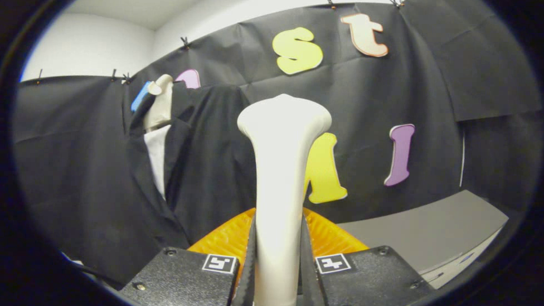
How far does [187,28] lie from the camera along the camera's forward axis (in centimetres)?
111.9

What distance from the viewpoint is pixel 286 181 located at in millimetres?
125

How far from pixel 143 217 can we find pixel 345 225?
1.915 feet

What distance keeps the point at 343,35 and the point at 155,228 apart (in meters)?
1.013

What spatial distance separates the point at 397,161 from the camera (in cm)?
59.3

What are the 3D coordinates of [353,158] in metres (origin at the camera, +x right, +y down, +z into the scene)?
(0.307, 0.029, 0.632)

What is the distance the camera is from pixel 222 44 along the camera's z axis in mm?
694

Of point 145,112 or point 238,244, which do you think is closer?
point 238,244

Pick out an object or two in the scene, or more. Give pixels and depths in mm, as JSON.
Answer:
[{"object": "mannequin", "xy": [161, 102], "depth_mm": 359}, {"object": "garment steamer", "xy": [280, 185], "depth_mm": 124}, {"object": "dark jacket", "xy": [187, 169], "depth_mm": 317}]

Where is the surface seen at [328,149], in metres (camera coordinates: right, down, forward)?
(0.206, -0.014, 0.643)

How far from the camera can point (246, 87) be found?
0.691 metres

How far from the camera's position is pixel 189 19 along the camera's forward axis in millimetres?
1107

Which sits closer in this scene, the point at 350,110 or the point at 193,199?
the point at 193,199

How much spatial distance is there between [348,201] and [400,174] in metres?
0.256

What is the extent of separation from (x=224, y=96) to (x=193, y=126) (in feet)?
0.293

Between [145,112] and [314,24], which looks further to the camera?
[314,24]

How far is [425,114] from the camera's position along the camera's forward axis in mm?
516

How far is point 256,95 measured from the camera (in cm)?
68.3
